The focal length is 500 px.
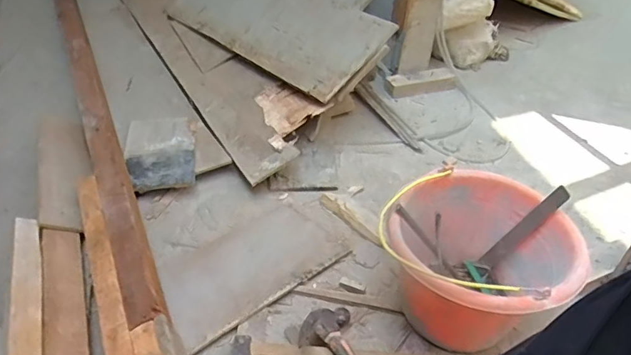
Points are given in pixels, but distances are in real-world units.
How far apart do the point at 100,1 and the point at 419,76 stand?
1.13 metres

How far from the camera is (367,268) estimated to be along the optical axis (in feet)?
3.02

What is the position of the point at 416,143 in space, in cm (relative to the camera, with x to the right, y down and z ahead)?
(24.4, -8.2, 119.2)

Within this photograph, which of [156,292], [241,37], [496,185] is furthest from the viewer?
[241,37]

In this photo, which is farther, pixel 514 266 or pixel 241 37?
pixel 241 37

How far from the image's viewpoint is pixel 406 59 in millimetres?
1427

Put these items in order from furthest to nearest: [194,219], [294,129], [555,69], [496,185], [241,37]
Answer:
[555,69], [241,37], [294,129], [194,219], [496,185]

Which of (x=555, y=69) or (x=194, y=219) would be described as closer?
(x=194, y=219)

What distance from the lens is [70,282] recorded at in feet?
2.60

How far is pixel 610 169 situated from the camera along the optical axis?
3.723 ft

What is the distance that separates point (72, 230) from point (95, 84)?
489mm

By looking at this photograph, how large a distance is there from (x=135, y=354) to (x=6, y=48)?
4.223 ft

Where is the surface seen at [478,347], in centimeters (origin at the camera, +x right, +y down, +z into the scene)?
(26.7, 27.8, 79.8)

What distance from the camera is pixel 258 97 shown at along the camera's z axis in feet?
4.00

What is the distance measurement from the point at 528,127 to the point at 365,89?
0.43 metres

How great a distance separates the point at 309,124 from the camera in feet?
3.74

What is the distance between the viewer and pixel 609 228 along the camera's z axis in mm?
1013

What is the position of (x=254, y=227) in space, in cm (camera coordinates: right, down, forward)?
(-12.0, 10.0, 98.4)

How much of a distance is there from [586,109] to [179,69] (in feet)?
3.76

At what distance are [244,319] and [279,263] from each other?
0.13 metres

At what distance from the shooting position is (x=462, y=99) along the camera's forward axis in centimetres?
137.7

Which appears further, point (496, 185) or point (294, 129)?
point (294, 129)

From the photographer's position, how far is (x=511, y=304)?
0.63 meters
